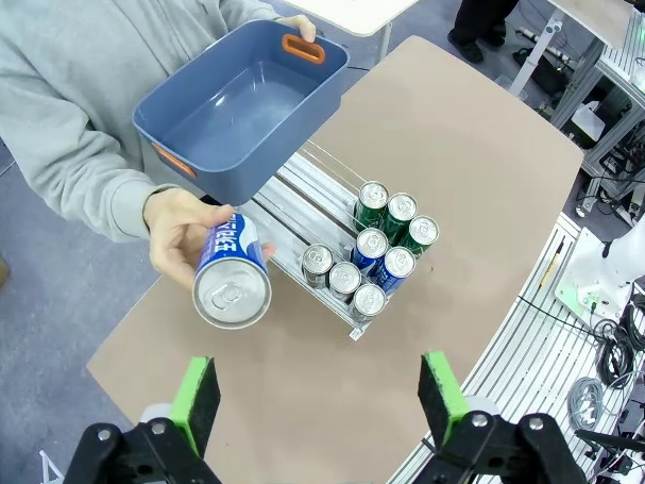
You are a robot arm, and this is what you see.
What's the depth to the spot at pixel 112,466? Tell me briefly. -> The depth is 81mm.
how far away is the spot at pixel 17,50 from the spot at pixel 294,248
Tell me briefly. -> The distance is about 609mm.
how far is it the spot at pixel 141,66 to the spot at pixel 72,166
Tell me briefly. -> Close to 189mm.
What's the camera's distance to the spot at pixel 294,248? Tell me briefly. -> I'd say 751mm.
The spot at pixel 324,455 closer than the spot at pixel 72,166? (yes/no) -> no
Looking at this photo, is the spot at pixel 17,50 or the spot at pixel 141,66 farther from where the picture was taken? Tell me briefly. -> the spot at pixel 141,66
